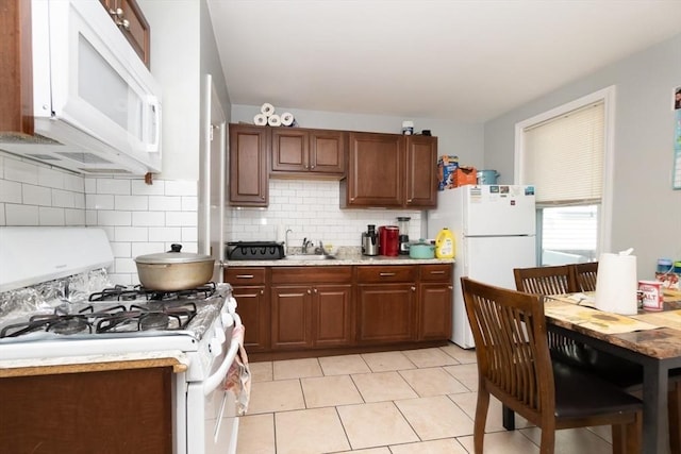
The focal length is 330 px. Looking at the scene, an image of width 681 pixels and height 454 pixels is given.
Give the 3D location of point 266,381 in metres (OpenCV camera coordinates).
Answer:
(-0.56, 1.17, 2.50)

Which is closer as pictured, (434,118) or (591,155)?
(591,155)

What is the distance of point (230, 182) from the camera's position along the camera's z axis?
3031mm

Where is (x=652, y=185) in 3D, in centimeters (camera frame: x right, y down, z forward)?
(216, -29, 229)

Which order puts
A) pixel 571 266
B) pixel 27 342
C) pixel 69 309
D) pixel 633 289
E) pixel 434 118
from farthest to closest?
pixel 434 118
pixel 571 266
pixel 633 289
pixel 69 309
pixel 27 342

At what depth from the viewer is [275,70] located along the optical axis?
8.80 ft

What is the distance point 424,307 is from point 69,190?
2742mm

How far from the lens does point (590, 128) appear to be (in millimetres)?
2771

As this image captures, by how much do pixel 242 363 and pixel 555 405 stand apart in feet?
4.10

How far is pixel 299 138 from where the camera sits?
3.14 m

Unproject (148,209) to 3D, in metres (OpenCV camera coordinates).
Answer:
(-1.00, -0.09, 1.71)

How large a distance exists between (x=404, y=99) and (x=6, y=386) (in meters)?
3.27

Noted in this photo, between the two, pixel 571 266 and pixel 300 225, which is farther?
pixel 300 225

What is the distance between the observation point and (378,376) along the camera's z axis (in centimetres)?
257

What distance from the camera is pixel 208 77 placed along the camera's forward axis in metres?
1.93

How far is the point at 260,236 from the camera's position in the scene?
11.1 ft

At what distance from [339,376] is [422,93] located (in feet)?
8.53

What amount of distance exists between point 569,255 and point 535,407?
2.21 meters

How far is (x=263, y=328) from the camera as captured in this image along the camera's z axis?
2.81 m

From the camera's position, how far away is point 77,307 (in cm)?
124

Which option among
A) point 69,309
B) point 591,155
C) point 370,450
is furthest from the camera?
point 591,155

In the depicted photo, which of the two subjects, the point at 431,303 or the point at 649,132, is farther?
the point at 431,303

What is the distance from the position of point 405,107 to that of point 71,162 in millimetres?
2948
